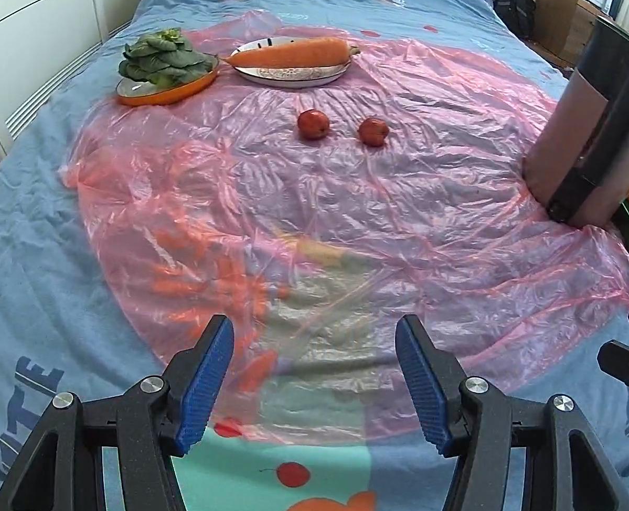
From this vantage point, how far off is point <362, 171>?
12 inches

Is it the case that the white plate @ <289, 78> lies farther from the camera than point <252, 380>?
Yes

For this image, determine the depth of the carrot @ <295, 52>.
16 inches

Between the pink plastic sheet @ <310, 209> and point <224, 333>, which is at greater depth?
The pink plastic sheet @ <310, 209>

